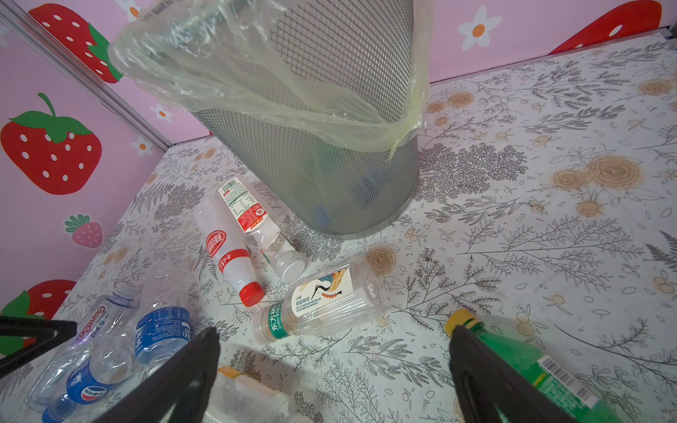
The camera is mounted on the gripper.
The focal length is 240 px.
Input: Swinging the camera to the left, is the green bottle at <531, 369> lost from view later or earlier than the middle of the current shot? Format: JSON
Output: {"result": "earlier"}
Input: Is the sign of range_to(the green bottle at <531, 369>) minus range_to(the crane-labelled bottle at <322, 296>) negative or positive? Format: JSON
Output: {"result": "negative"}
Input: If this image were a map with north pointing up, which of the crane-labelled bottle at <322, 296> or the green bottle at <531, 369> would lie further north? Format: JSON
Output: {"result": "the crane-labelled bottle"}
Input: If your gaze crosses the photo side to side and lands on the crane-labelled bottle at <322, 296> later than the green bottle at <531, 369>, which edge is it heading toward, right or left? Format: JSON
Output: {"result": "left"}
Input: Adding atmospheric haze in post, where far objects fade toward gray, which of the green bottle at <531, 369> or the crane-labelled bottle at <322, 296> would fade more toward gray? Format: JSON
Output: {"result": "the crane-labelled bottle"}
